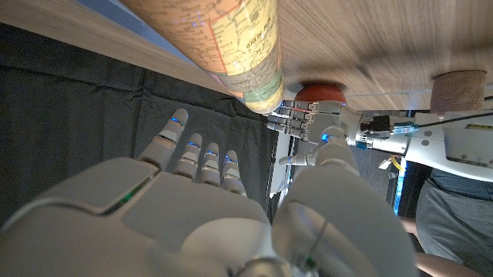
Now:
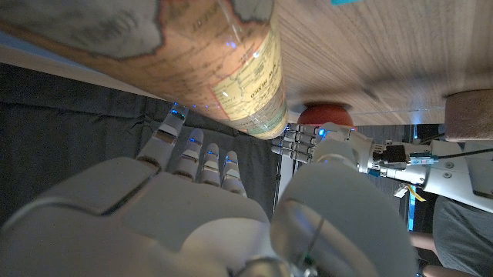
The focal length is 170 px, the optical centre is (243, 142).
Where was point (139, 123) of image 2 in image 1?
[138, 96]
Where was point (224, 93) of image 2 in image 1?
[222, 34]
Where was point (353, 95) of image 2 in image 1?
[347, 73]
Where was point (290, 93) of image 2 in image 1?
[287, 69]
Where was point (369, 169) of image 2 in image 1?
[357, 142]
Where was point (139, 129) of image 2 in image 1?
[137, 103]
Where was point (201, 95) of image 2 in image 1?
[202, 33]
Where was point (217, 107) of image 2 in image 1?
[216, 52]
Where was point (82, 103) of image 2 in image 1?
[81, 72]
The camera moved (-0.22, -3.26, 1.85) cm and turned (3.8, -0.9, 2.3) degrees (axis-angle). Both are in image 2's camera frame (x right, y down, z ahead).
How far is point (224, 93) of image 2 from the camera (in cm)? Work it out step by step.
Match in image 1: (222, 34)
Lens distortion: small, but non-square pixels can throw off triangulation
Depth ≈ 10.3 cm
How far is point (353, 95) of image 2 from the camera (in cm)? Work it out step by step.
Match in image 1: (347, 73)
Lens distortion: small, but non-square pixels can throw off triangulation
Depth ≈ 36.4 cm
